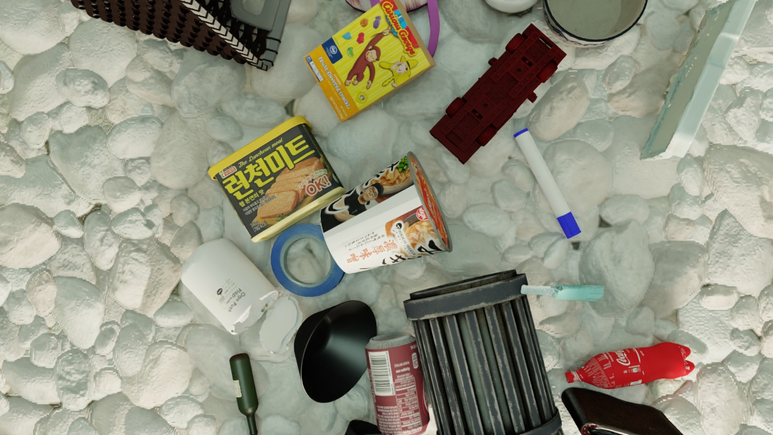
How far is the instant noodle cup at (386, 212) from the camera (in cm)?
64.4
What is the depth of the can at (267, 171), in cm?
67.2
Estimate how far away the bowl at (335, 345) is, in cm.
65.8
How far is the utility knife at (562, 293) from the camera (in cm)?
61.4
